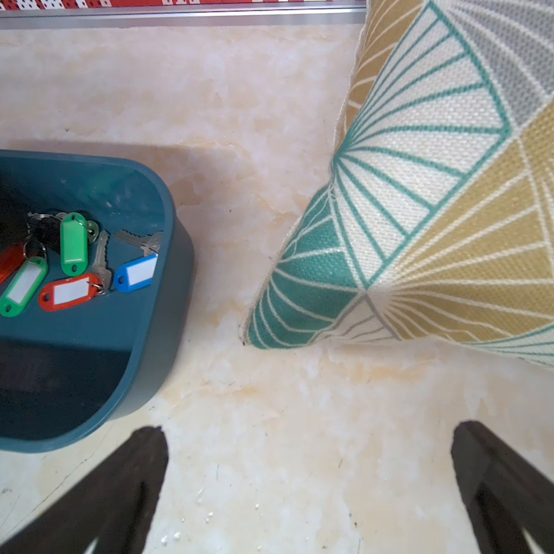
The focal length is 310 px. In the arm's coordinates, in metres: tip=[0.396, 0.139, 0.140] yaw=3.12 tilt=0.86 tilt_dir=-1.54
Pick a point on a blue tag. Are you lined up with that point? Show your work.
Blue tag: pixel (132, 278)
Spot straight below the gripper: (317, 428)
Offset right in the picture ≈ -0.146 m
Offset up in the picture ≈ 0.100 m
Picture right, in the arm's axes = (cos(yaw), sin(yaw)) = (cos(3.12), sin(3.12)) = (-1.000, 0.022)
Picture up, in the arm's axes = (-sin(yaw), cos(yaw)) = (-0.022, -1.000)
Move = offset right × picture right + offset up × picture up = -0.146 × (-1.000, 0.022) + 0.100 × (-0.022, -1.000) = (0.144, -0.103) m
Goal = tip + move = (0.396, 0.139) + (0.144, -0.103) = (0.540, 0.036) m
Distance to move = √(0.144² + (-0.103)²) = 0.177 m
Lined up (within 0.02 m)? 0.177 ≥ 0.02, so no
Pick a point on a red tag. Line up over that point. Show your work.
Red tag: pixel (64, 293)
Spot straight below the gripper: (317, 428)
Offset right in the picture ≈ -0.199 m
Offset up in the picture ≈ 0.089 m
Picture right, in the arm's axes = (cos(yaw), sin(yaw)) = (cos(3.12), sin(3.12)) = (-1.000, 0.022)
Picture up, in the arm's axes = (-sin(yaw), cos(yaw)) = (-0.022, -1.000)
Move = offset right × picture right + offset up × picture up = -0.199 × (-1.000, 0.022) + 0.089 × (-0.022, -1.000) = (0.197, -0.093) m
Goal = tip + move = (0.396, 0.139) + (0.197, -0.093) = (0.593, 0.046) m
Distance to move = √(0.197² + (-0.093)²) = 0.218 m
Lined up to begin with (within 0.02 m)? 0.218 ≥ 0.02, so no
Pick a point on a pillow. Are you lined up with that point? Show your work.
Pillow: pixel (526, 216)
Spot straight below the gripper: (317, 428)
Offset right in the picture ≈ 0.079 m
Offset up in the picture ≈ 0.072 m
Picture right, in the arm's axes = (cos(yaw), sin(yaw)) = (cos(3.12), sin(3.12)) = (-1.000, 0.022)
Picture up, in the arm's axes = (-sin(yaw), cos(yaw)) = (-0.022, -1.000)
Move = offset right × picture right + offset up × picture up = 0.079 × (-1.000, 0.022) + 0.072 × (-0.022, -1.000) = (-0.081, -0.070) m
Goal = tip + move = (0.396, 0.139) + (-0.081, -0.070) = (0.315, 0.069) m
Distance to move = √((-0.081)² + (-0.070)²) = 0.107 m
Lined up (within 0.02 m)? 0.107 ≥ 0.02, so no
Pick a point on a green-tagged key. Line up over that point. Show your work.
Green-tagged key: pixel (27, 280)
Spot straight below the gripper: (317, 428)
Offset right in the picture ≈ -0.233 m
Offset up in the picture ≈ 0.100 m
Picture right, in the arm's axes = (cos(yaw), sin(yaw)) = (cos(3.12), sin(3.12)) = (-1.000, 0.022)
Picture up, in the arm's axes = (-sin(yaw), cos(yaw)) = (-0.022, -1.000)
Move = offset right × picture right + offset up × picture up = -0.233 × (-1.000, 0.022) + 0.100 × (-0.022, -1.000) = (0.231, -0.105) m
Goal = tip + move = (0.396, 0.139) + (0.231, -0.105) = (0.627, 0.034) m
Distance to move = √(0.231² + (-0.105)²) = 0.254 m
Lined up to begin with (within 0.02 m)? 0.254 ≥ 0.02, so no
